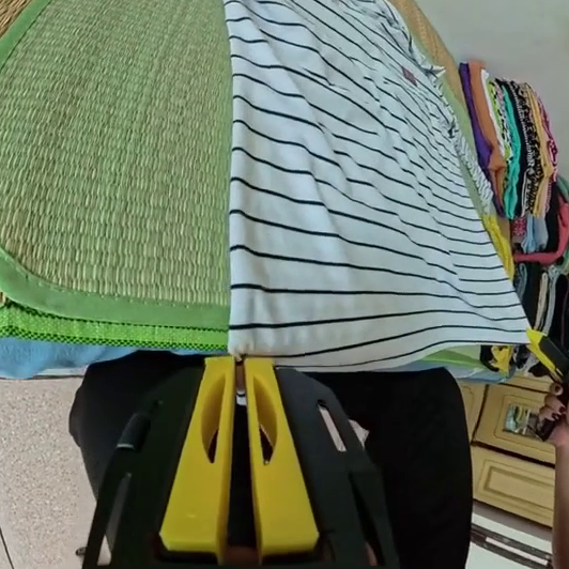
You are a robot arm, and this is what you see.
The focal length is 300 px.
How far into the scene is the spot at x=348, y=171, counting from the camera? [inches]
15.9 in
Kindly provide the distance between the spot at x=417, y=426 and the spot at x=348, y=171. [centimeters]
52.2 cm
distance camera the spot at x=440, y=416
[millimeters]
594 mm
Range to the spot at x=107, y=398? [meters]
0.228 m
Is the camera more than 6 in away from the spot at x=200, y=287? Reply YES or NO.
YES
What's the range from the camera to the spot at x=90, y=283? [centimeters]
19.5 cm
